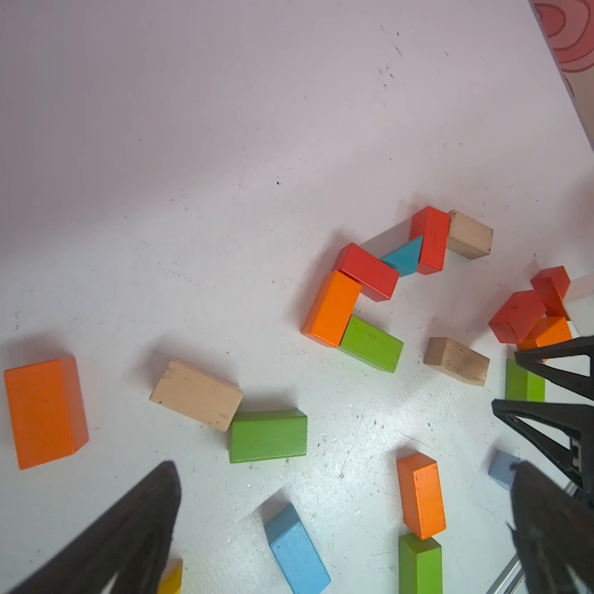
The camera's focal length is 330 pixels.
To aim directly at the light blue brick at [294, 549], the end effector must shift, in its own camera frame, down.
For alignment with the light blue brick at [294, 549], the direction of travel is left.
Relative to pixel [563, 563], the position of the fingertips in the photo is higher.
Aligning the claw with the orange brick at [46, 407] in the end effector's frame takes 189 mm left and 70 mm down.
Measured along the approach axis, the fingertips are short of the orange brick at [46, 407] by 97 mm.
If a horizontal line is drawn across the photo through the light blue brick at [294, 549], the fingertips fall above it.
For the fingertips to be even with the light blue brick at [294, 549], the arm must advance 85 mm.
